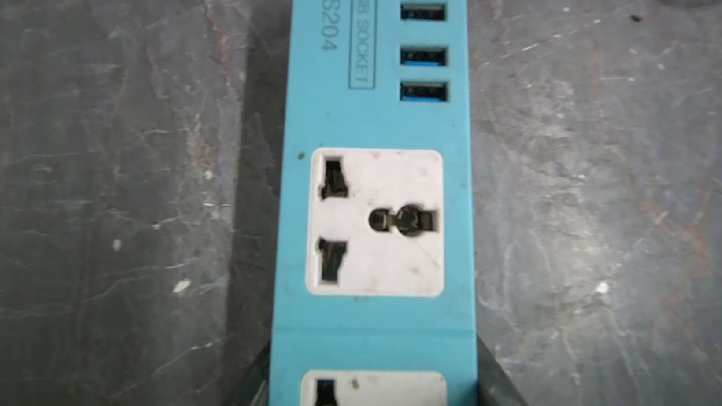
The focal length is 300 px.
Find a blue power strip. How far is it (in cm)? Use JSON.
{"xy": [376, 118], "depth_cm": 7.3}
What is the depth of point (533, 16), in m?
0.114
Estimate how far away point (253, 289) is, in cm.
9.7
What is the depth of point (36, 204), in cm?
9.9
